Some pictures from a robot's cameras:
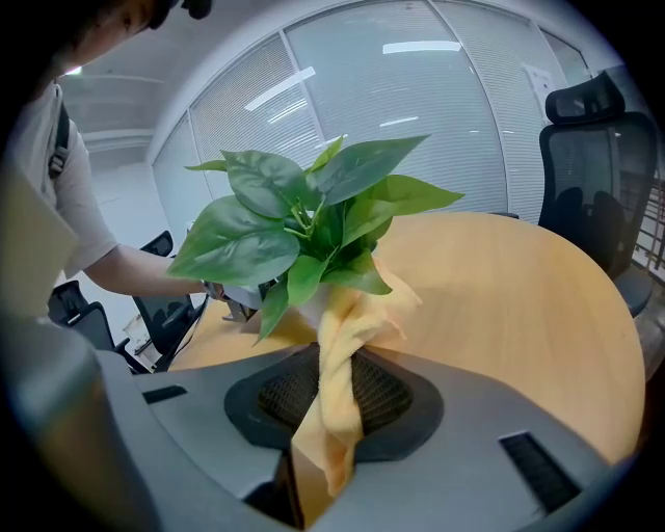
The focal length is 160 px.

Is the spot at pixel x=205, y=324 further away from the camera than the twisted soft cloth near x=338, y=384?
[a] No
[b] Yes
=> b
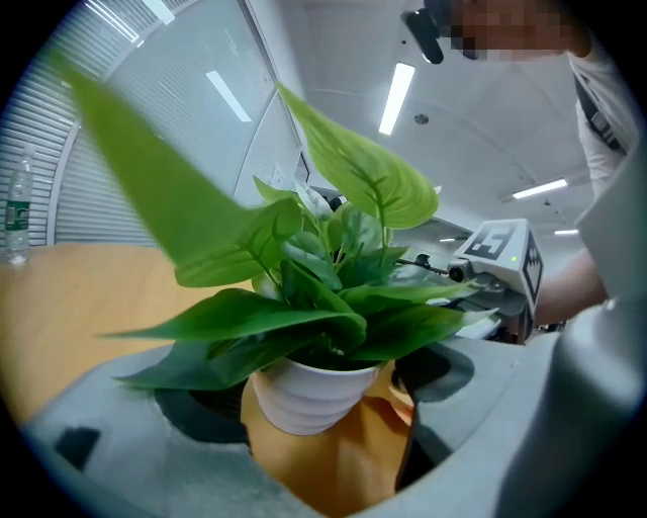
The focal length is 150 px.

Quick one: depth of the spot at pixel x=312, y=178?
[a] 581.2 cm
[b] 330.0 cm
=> b
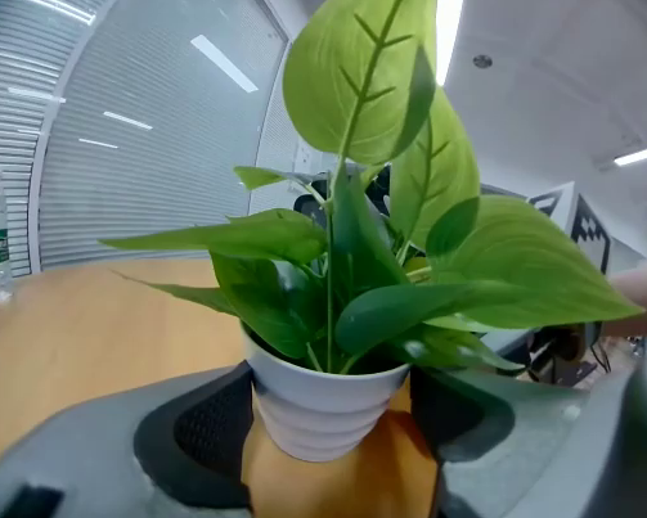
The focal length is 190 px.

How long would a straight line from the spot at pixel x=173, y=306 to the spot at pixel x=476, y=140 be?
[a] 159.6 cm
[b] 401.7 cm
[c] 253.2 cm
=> b
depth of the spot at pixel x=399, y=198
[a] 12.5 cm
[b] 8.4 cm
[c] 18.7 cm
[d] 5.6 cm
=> b
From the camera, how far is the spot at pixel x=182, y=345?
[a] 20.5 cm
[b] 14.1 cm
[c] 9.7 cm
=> a
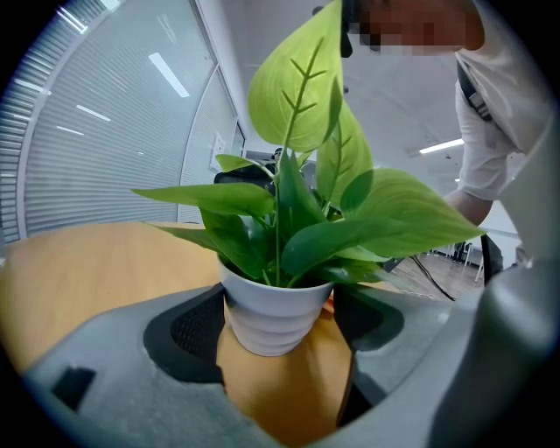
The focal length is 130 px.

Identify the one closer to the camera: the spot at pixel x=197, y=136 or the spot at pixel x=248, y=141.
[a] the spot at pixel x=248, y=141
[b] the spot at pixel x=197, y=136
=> b
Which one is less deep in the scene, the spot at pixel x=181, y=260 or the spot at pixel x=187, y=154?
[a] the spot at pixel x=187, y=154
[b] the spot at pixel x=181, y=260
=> b
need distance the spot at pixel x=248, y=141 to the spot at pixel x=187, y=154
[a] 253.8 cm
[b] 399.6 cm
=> a
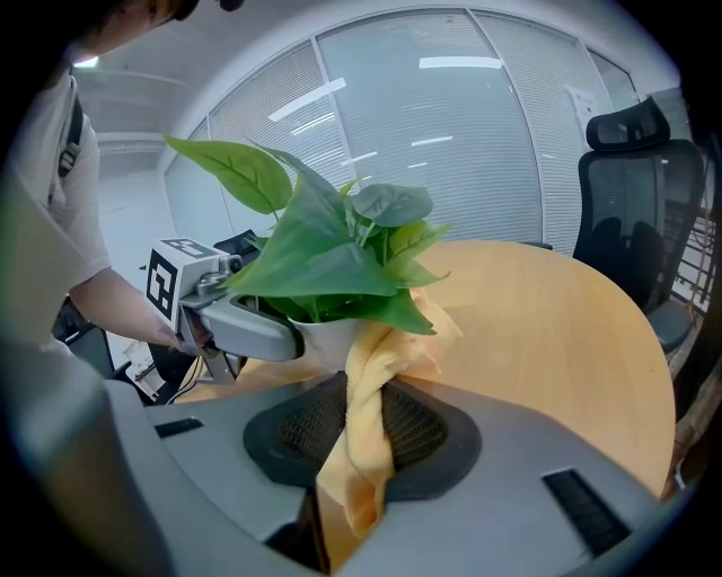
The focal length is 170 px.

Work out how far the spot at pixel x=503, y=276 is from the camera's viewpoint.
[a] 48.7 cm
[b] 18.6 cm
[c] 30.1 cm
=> c
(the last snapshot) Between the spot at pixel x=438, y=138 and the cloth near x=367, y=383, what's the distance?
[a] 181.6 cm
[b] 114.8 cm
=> b
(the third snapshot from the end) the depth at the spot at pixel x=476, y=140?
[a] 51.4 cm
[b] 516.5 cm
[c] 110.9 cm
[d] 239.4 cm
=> d
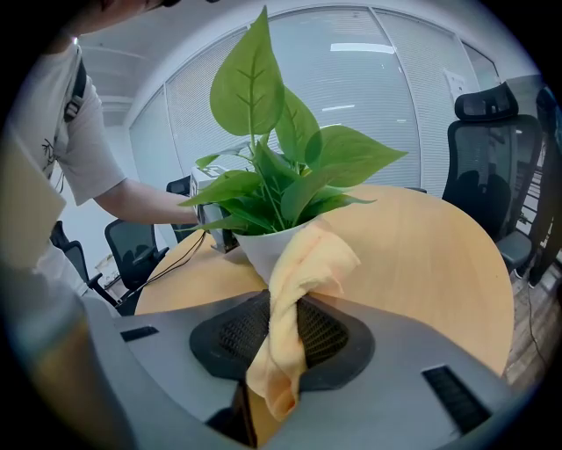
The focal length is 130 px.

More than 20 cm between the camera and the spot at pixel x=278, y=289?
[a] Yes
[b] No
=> b
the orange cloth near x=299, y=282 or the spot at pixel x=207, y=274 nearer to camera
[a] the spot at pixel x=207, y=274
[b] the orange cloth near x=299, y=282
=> b
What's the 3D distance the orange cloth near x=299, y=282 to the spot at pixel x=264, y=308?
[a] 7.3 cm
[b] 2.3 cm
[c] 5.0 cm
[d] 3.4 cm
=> d
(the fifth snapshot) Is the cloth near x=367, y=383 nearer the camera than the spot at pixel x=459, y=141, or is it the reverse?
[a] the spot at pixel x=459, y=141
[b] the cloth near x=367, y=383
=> b
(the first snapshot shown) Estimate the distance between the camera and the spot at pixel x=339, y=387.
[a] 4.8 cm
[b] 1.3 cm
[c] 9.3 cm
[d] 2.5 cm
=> c
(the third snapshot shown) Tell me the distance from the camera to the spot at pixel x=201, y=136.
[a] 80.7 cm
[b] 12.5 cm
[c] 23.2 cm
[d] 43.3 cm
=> a
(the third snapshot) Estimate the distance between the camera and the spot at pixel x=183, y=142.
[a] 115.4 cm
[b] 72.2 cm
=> b
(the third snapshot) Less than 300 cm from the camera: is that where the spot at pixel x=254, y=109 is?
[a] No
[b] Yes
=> b
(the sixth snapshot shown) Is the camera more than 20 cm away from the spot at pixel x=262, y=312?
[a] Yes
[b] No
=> b
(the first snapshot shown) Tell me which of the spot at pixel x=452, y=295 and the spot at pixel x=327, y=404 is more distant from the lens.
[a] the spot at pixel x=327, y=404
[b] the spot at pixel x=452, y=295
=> b
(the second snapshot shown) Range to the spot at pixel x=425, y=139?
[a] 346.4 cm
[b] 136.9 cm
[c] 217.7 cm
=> c
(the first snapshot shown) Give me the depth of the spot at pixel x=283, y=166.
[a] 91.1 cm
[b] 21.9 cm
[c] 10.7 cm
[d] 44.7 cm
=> c
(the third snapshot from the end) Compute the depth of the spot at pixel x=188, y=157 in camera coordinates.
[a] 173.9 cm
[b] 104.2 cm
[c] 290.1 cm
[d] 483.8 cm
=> b
